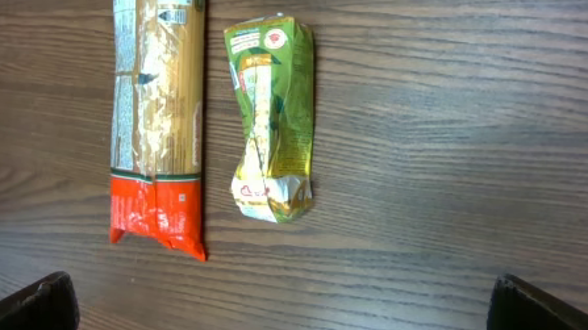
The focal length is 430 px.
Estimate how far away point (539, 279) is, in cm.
26.1
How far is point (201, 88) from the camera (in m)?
0.342
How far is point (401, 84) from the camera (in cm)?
29.0
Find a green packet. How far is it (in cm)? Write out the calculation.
Position in the image: (271, 40)
Edges: (268, 18), (276, 221)
Size in pixels = √((276 - 268)² + (221 - 18)²) = 203 px
Physical size ≈ 13.8 cm
Depth = focal length × physical size / size in pixels = 430 × 13.8 / 203 = 29.2 cm
